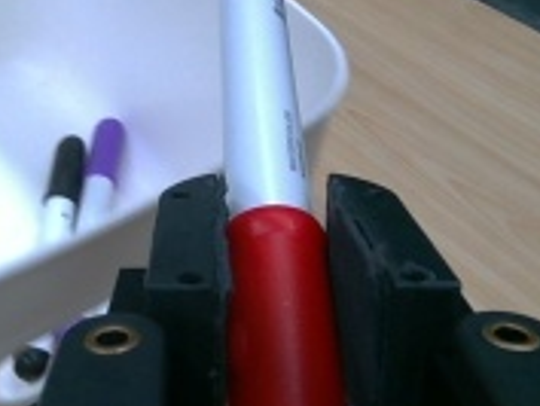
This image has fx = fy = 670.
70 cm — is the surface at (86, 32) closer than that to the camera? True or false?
True

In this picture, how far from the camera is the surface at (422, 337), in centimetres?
7.4 cm

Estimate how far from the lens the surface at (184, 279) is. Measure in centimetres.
7.4 cm

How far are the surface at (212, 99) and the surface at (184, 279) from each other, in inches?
8.8 in

